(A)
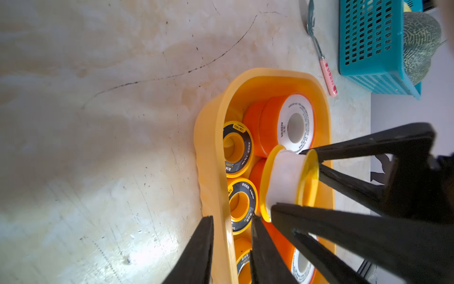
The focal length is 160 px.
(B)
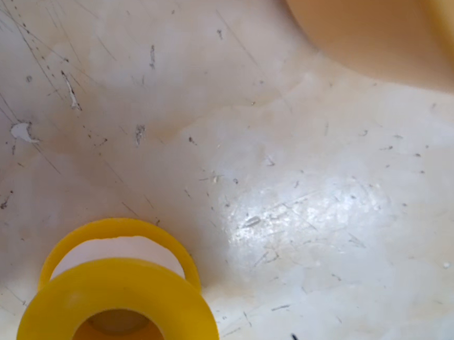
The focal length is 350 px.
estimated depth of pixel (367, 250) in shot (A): 60 millimeters
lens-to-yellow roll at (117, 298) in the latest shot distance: 89 millimeters
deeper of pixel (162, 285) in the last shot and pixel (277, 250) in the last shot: pixel (277, 250) in the last shot
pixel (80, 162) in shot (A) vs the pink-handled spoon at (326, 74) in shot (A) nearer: pixel (80, 162) in shot (A)
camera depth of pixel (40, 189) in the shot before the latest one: 97 millimeters
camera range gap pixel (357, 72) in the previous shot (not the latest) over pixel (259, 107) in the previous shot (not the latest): 152 millimeters
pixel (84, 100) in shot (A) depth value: 108 millimeters
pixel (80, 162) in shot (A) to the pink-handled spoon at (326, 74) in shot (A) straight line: 379 millimeters
